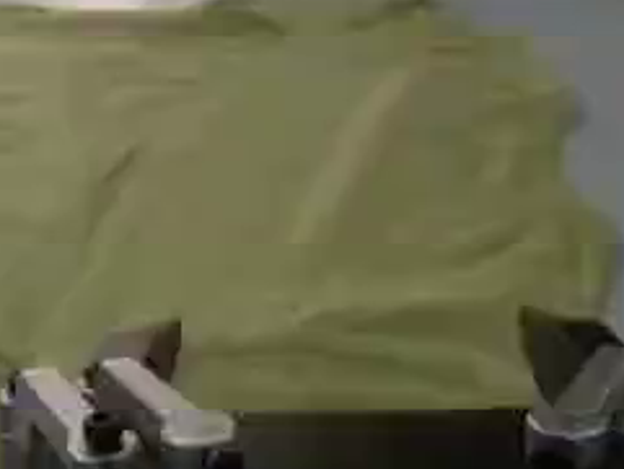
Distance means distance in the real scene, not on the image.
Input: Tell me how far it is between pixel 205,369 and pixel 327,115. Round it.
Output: About 21 centimeters
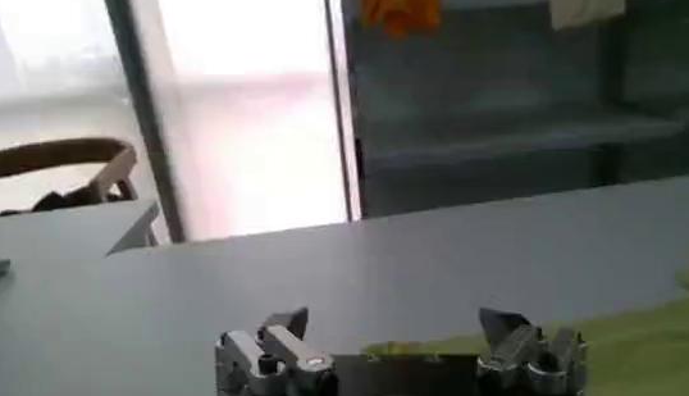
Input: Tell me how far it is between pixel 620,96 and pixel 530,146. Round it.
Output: About 58 centimeters
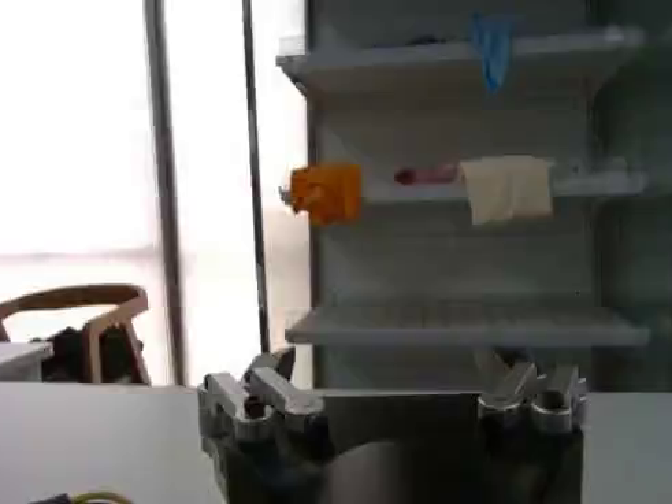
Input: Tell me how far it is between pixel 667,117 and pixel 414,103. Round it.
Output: About 74 centimeters
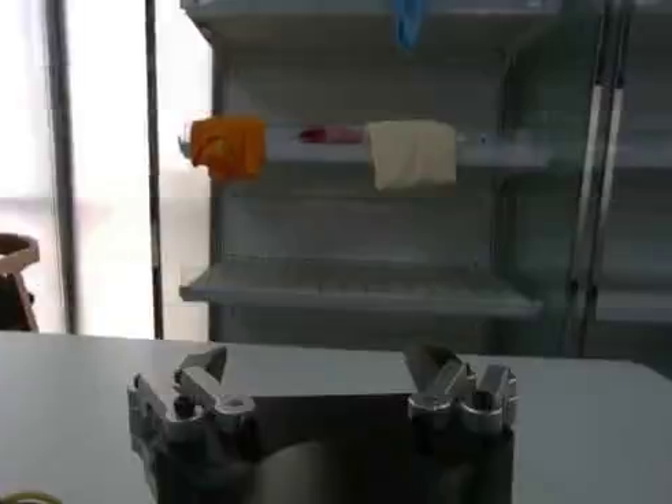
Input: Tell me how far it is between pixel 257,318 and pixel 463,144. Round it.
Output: About 85 centimeters
